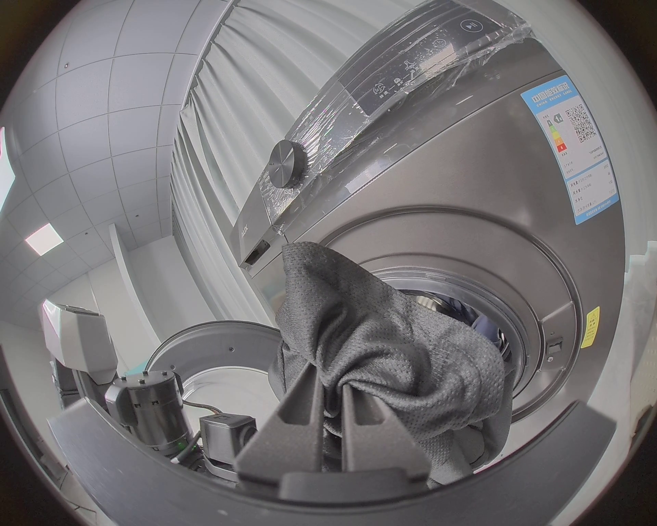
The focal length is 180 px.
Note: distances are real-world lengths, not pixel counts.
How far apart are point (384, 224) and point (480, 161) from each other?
10.4 cm

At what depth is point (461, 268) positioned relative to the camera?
148 mm

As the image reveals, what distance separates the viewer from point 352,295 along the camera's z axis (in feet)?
0.25

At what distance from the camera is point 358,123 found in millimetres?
132

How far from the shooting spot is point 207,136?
1.14 m

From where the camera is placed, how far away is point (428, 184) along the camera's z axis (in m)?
0.13

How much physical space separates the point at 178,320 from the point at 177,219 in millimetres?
1896

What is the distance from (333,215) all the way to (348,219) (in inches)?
0.75

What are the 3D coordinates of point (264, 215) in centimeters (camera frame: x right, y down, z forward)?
(-10.1, -7.4, 26.6)

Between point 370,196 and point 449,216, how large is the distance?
0.08 m

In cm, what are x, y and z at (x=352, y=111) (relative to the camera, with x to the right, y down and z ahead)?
(2.1, -13.8, 13.2)

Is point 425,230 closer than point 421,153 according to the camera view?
No

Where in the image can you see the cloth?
(383, 342)

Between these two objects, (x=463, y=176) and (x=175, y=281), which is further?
(x=175, y=281)

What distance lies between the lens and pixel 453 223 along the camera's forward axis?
134mm

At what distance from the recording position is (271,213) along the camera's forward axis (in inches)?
9.88

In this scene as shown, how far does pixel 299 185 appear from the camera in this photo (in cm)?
19.8

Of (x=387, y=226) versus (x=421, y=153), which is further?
(x=387, y=226)
